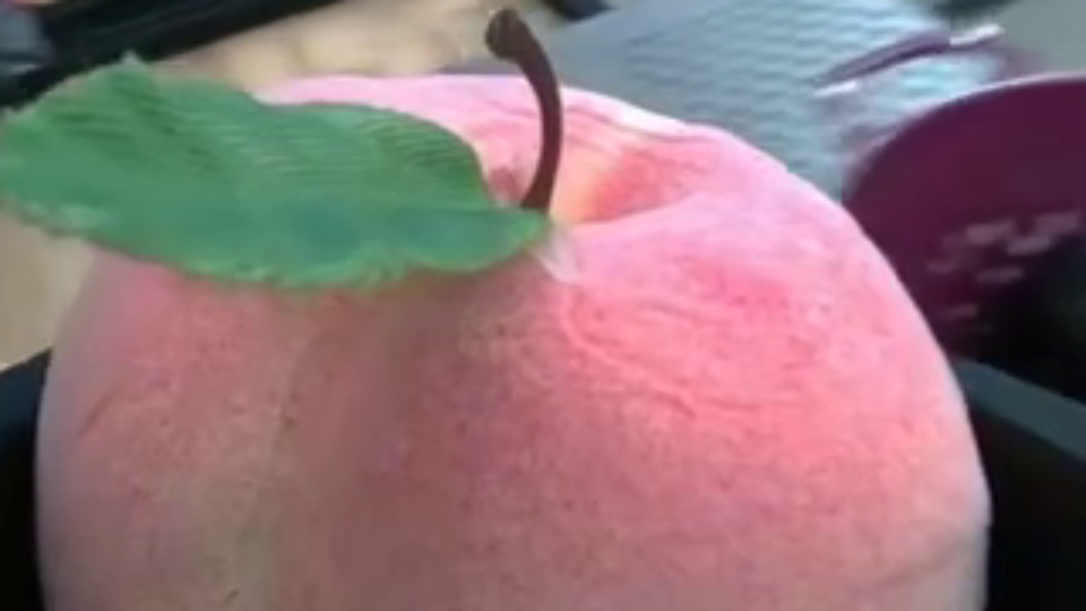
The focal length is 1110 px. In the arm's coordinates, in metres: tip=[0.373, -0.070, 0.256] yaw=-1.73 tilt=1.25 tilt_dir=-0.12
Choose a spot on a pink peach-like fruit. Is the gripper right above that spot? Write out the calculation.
Pink peach-like fruit: at (507, 449)
Going straight down, the gripper lands at: (511, 399)
Error right in the image ~ 0.000 m
Error up in the image ~ -0.029 m
Image right, in the arm's axes = (cos(yaw), sin(yaw)) = (cos(-1.73), sin(-1.73)) = (-0.159, -0.987)
Image up, in the arm's axes = (-sin(yaw), cos(yaw)) = (0.987, -0.159)
Move = error right * image right + error up * image up = 0.000 * (-0.159, -0.987) + (-0.029) * (0.987, -0.159) = (-0.029, 0.005) m
Target = tip + move = (0.373, -0.070) + (-0.029, 0.005) = (0.344, -0.065) m
Distance to move = sqrt((-0.029)**2 + 0.005**2) = 0.029 m
Lined up (within 0.02 m)? 0.029 >= 0.02, so no
